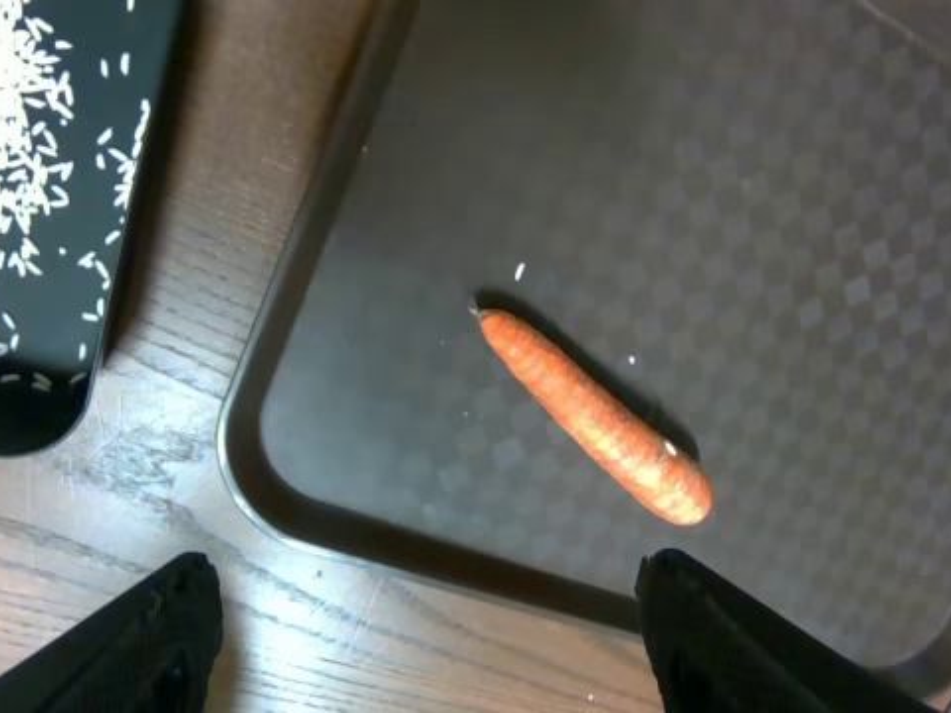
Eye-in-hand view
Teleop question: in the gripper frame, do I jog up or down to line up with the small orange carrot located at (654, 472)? Down
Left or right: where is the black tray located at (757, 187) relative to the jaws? Right
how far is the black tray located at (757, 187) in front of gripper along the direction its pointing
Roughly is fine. 199 mm
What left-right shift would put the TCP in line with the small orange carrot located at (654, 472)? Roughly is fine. Right 92 mm
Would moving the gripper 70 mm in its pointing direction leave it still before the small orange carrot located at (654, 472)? Yes
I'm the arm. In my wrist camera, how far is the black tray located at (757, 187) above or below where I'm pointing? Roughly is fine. Up 19 mm
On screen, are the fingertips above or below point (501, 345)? Below
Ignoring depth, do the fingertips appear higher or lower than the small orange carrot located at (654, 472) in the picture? Lower
